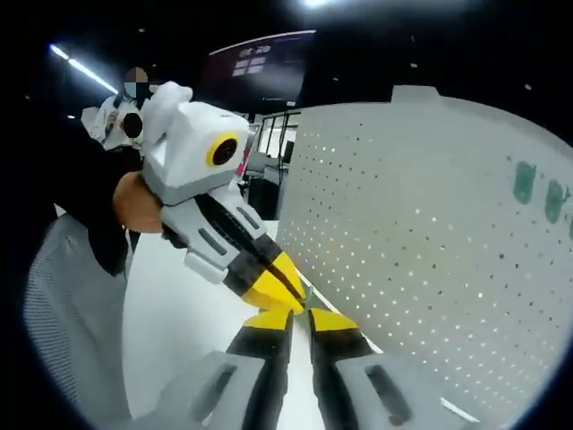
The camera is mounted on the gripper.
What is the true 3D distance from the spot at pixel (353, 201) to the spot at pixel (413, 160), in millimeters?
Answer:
about 118 millimeters
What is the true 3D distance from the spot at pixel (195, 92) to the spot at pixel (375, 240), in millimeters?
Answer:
about 1023 millimeters
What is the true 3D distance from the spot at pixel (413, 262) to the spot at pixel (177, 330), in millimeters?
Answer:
about 350 millimeters
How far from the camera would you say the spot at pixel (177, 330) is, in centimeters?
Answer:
about 21 centimeters
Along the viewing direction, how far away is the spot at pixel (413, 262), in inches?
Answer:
about 8 inches
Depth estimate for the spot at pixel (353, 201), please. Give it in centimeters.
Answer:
about 30 centimeters
